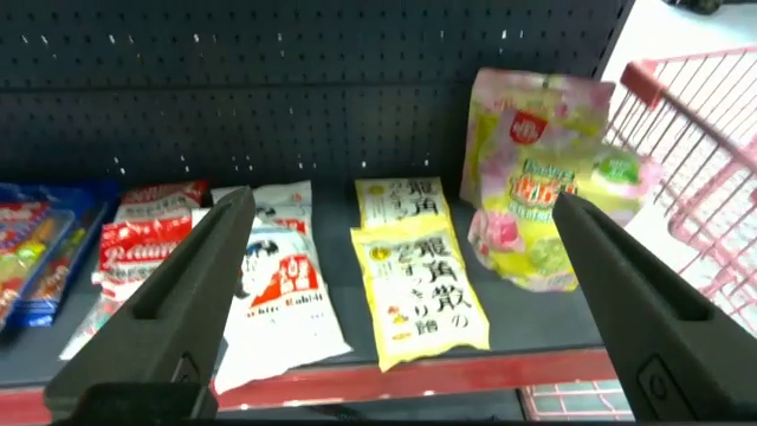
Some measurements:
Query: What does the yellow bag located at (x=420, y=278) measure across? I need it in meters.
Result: It measures about 0.103 m.
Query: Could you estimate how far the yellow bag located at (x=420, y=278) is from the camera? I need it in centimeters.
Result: Maybe 39.5 cm.
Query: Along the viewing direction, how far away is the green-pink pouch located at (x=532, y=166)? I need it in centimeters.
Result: I'd say 35.6 cm.
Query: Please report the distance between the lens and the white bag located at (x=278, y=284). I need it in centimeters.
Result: 36.1 cm.
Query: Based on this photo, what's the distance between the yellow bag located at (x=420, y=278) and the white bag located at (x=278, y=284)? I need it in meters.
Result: 0.140 m or so.
